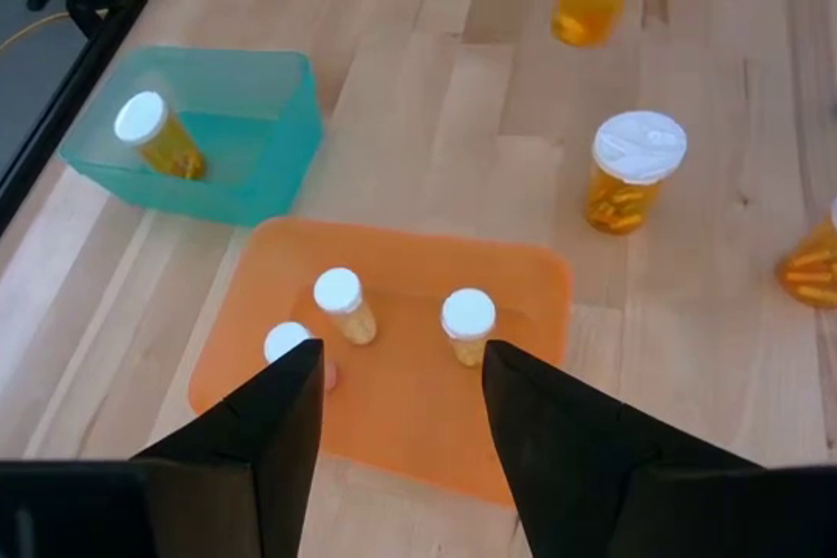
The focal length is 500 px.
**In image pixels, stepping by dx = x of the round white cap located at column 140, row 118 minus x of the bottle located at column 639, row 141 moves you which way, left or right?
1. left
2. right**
1

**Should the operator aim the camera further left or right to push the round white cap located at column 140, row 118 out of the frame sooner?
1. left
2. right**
2

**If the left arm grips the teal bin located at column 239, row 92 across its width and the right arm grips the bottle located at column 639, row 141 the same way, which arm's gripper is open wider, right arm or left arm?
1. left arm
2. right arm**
1

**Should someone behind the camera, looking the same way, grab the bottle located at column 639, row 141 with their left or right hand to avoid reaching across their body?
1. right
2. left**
1

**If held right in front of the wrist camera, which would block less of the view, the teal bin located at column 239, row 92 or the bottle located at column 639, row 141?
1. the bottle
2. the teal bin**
1

